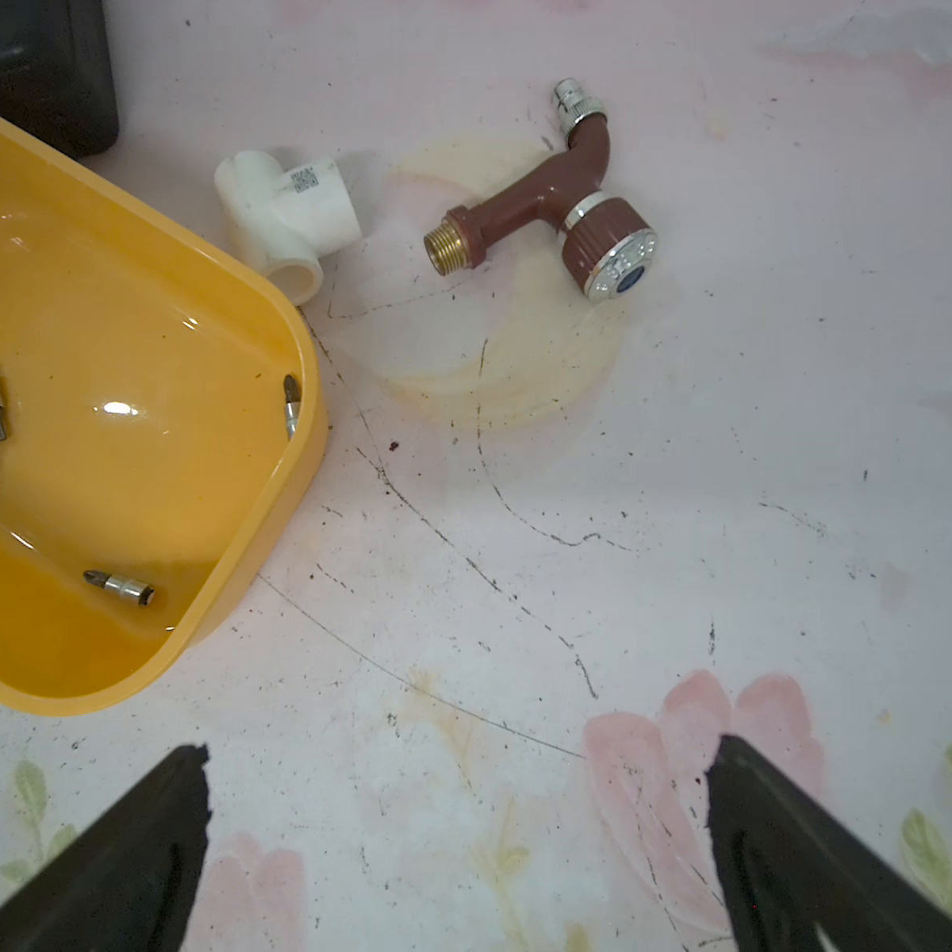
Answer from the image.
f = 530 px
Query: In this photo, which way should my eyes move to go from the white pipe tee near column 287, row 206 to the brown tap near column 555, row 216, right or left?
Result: Right.
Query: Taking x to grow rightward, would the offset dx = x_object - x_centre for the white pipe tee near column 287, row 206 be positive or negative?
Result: Negative.
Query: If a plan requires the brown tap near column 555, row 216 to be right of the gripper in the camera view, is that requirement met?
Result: Yes.
